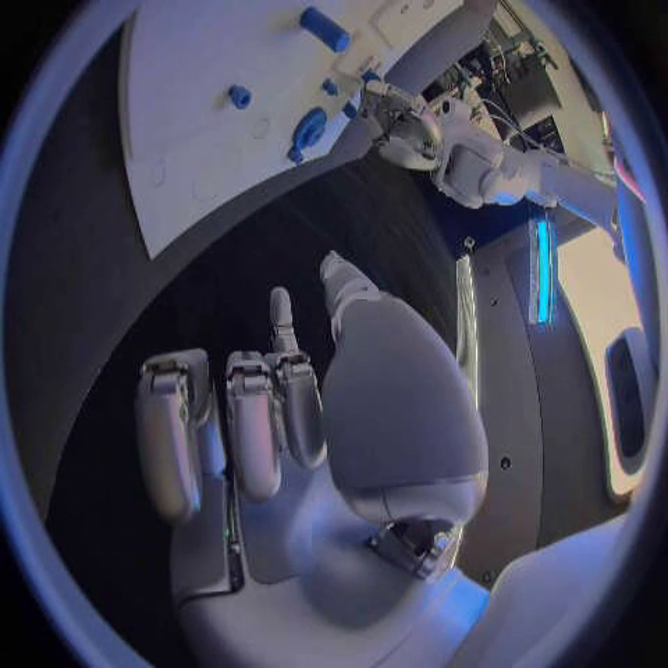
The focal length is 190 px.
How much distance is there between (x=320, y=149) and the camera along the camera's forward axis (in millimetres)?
313

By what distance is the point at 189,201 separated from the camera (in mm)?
143

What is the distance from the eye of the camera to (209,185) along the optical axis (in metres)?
0.153

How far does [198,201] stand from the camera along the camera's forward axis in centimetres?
15.5

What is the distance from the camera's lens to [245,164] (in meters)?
0.180

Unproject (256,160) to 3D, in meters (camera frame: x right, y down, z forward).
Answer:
(-0.094, -0.179, 0.191)

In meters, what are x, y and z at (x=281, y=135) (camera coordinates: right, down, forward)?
(-0.063, -0.208, 0.187)

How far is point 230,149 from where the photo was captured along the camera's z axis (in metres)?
0.139

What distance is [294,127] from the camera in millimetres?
192

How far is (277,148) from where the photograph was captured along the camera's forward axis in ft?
0.671

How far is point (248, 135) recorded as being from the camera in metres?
0.143
